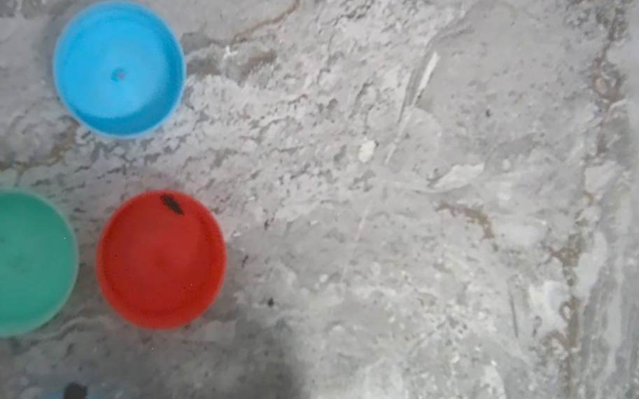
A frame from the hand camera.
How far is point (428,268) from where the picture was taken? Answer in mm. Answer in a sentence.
In this image, the depth of point (428,268) is roughly 125 mm.
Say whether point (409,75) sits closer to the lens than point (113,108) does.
no
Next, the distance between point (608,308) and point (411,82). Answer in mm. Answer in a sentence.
Going straight from point (608,308) to point (411,82) covers 80 mm.
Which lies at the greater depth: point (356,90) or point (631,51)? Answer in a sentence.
In this photo, of point (356,90) and point (631,51), the more distant one is point (631,51).
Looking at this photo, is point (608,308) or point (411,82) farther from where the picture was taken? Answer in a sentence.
Seen from the camera, of point (608,308) and point (411,82) the further one is point (608,308).
